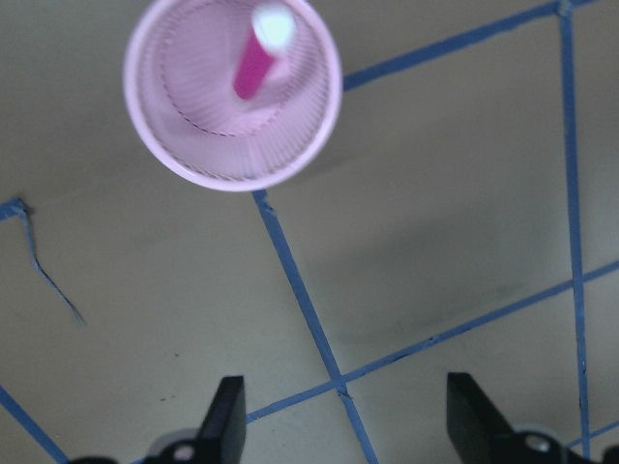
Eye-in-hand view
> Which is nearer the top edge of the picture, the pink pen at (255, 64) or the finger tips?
the pink pen at (255, 64)
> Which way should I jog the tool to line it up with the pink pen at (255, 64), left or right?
left
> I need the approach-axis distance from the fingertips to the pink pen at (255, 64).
7.5 cm
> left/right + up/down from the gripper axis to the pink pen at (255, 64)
left by 3.9 cm, up by 13.2 cm
